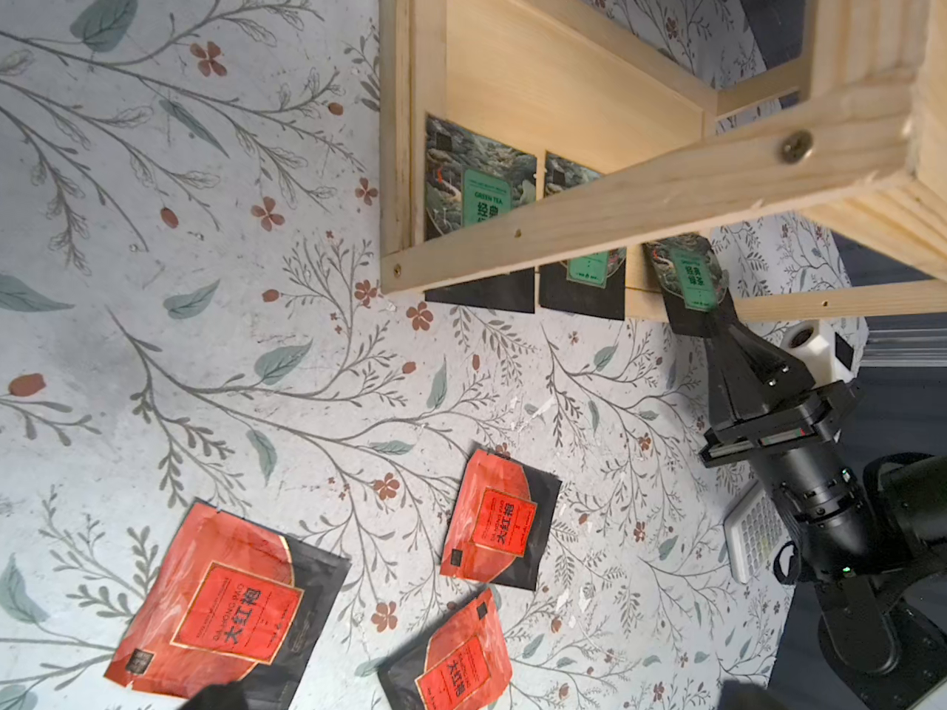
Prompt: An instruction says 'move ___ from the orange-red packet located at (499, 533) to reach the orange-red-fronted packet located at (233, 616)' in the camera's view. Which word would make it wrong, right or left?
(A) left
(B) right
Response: (B)

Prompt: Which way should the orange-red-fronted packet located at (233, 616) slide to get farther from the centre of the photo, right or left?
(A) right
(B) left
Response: (B)

